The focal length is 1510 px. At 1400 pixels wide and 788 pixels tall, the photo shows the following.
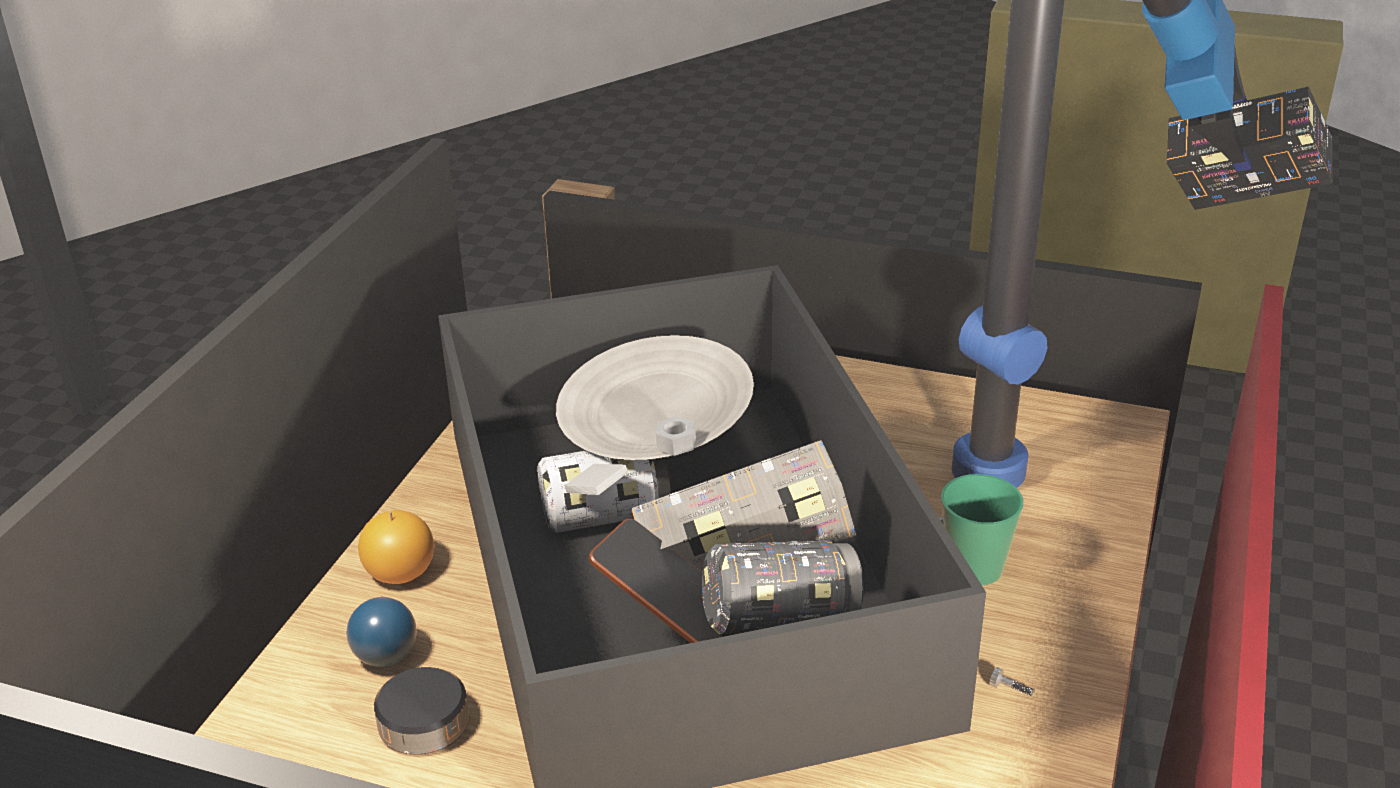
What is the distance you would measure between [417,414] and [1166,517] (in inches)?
60.00

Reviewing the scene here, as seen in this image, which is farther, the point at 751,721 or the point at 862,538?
the point at 862,538

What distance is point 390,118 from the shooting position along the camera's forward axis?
4.250 m

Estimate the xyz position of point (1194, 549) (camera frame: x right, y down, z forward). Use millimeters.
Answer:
(907, 285, 2777)

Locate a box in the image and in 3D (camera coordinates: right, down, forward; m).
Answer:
(1270, 145), at (0.626, -0.273, 1.661)

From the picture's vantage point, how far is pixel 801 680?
130.3cm

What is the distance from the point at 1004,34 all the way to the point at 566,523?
181.2 centimetres

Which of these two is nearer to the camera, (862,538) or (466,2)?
(862,538)

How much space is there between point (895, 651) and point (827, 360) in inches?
15.81

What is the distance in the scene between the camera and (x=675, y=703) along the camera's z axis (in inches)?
50.33

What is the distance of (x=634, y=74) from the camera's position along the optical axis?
15.392 feet

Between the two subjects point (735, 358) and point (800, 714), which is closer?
point (800, 714)

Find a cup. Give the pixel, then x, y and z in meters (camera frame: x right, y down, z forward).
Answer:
(984,507), at (0.298, 0.119, 1.584)

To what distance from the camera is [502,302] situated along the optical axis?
11.680 ft

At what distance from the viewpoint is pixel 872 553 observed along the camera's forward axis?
5.160 feet

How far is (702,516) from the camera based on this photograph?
57.53 inches

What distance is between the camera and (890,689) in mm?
1339

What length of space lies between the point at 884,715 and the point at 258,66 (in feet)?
10.249

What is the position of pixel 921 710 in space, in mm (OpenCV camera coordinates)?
(200, 285, 1365)
